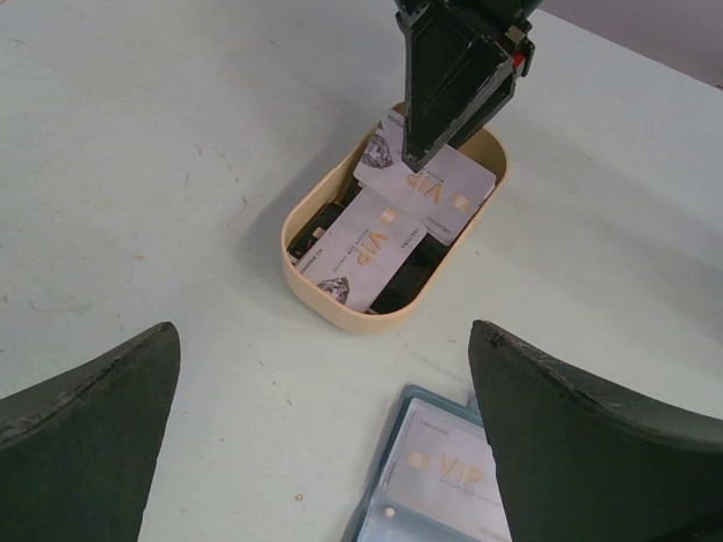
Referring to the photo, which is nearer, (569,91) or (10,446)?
(10,446)

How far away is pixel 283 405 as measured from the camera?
31.4 centimetres

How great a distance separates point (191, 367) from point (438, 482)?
169 mm

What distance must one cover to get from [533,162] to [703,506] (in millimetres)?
408

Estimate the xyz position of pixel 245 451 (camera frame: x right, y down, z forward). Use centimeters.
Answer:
(-7.2, 11.1, 29.9)

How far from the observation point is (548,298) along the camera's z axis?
377 millimetres

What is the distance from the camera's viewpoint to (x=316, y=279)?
0.331 meters

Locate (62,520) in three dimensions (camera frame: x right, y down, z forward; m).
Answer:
(-0.051, 0.042, 0.080)

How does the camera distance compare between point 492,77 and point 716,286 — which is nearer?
point 492,77

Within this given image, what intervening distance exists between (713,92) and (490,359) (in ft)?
1.723

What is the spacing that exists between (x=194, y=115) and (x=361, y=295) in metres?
0.215

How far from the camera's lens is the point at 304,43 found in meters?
0.458

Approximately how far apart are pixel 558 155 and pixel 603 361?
0.602 ft

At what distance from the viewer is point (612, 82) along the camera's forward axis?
0.492 metres

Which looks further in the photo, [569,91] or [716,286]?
[569,91]

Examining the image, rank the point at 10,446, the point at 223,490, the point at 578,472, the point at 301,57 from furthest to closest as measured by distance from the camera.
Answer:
the point at 301,57 → the point at 223,490 → the point at 578,472 → the point at 10,446

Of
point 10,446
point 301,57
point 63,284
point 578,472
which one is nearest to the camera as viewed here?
point 10,446

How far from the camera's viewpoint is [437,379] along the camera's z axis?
0.337m

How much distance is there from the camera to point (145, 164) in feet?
1.238

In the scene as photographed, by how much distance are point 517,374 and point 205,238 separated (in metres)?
0.289

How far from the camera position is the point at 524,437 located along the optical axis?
110mm

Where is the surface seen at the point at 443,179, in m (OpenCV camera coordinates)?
(0.059, -0.067, 0.365)

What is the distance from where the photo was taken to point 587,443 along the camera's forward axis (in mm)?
84
